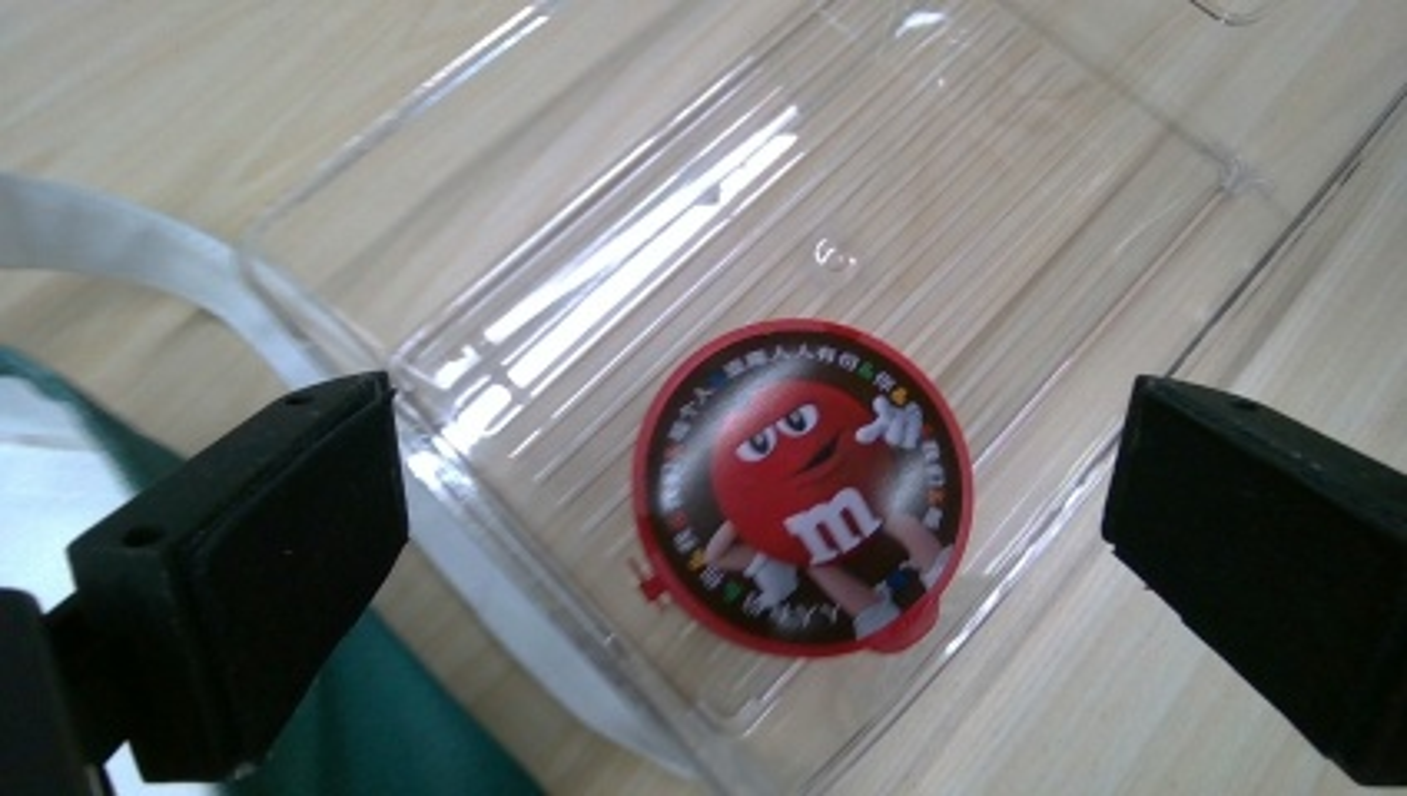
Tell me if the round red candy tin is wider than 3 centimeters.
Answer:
Yes.
